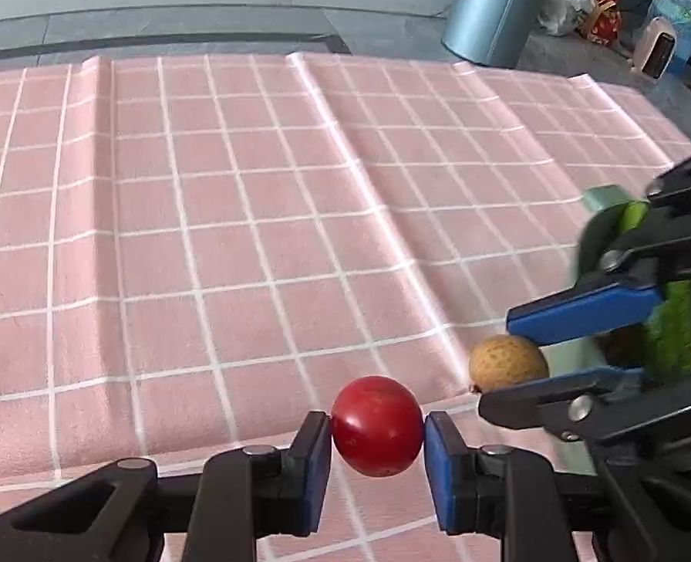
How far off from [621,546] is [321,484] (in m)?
0.07

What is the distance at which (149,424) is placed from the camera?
231mm

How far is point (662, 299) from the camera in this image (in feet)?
0.48

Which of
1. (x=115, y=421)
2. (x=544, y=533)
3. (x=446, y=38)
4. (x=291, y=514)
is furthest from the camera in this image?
(x=446, y=38)

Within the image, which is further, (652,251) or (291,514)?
(652,251)

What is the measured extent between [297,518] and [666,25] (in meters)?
2.34

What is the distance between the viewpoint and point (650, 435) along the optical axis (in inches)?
4.56

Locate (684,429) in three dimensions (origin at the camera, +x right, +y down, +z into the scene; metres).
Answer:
(0.076, 0.034, 0.111)

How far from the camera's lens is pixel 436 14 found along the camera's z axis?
174.5 cm

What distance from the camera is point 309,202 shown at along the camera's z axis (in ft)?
1.15

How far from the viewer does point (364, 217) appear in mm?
350

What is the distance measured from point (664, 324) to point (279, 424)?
0.617 ft

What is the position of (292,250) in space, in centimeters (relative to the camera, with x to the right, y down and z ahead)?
(-2.9, -1.7, 31.8)

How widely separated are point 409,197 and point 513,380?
0.21 m

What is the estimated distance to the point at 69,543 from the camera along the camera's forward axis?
0.07 m

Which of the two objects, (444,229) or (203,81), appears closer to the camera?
(444,229)

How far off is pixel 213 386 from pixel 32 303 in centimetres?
10.5

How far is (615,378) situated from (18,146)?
368mm

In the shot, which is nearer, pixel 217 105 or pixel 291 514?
pixel 291 514

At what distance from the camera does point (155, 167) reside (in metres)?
0.34

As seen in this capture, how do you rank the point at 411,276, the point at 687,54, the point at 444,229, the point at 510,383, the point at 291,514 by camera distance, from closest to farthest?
the point at 291,514, the point at 510,383, the point at 411,276, the point at 444,229, the point at 687,54

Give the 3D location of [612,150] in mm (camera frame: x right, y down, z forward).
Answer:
(252, -125, 494)

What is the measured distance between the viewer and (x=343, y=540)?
8.44 inches
